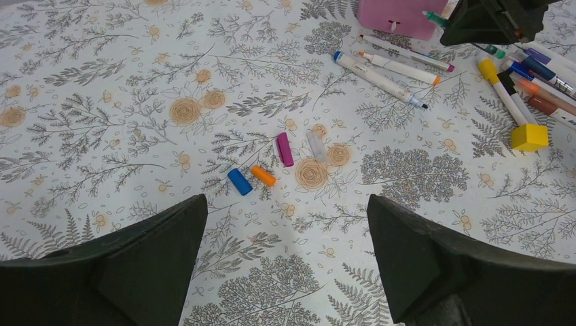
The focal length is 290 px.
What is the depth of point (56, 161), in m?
0.36
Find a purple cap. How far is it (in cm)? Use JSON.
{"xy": [284, 152], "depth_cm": 35.2}
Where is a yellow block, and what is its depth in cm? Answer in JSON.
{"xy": [528, 135], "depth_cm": 34.3}
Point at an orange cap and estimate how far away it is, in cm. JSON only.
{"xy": [265, 176], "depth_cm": 34.3}
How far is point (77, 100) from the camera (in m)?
0.38
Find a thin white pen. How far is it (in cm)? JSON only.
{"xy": [384, 62], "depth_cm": 39.1}
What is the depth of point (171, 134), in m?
0.37
